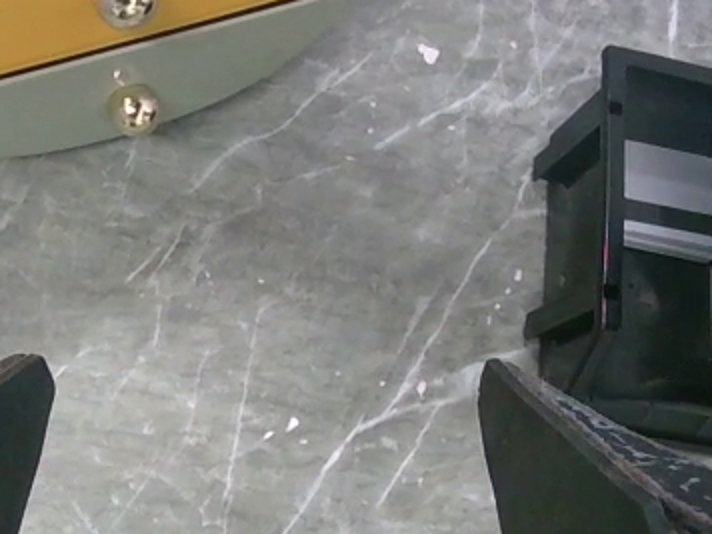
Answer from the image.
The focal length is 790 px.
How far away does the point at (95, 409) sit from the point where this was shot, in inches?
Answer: 14.0
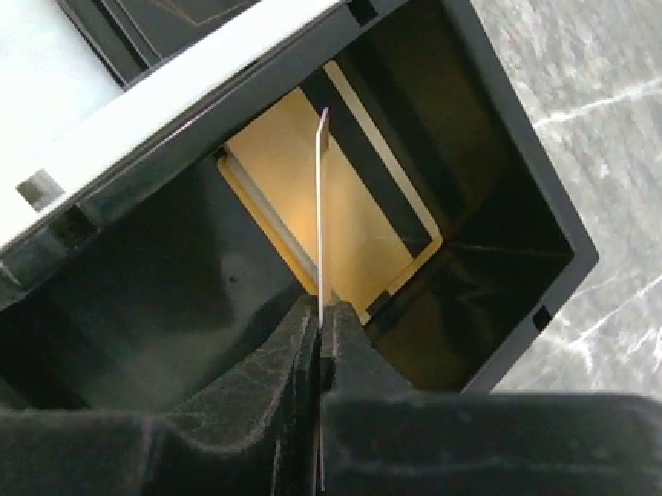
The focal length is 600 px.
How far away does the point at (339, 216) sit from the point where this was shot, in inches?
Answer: 9.2
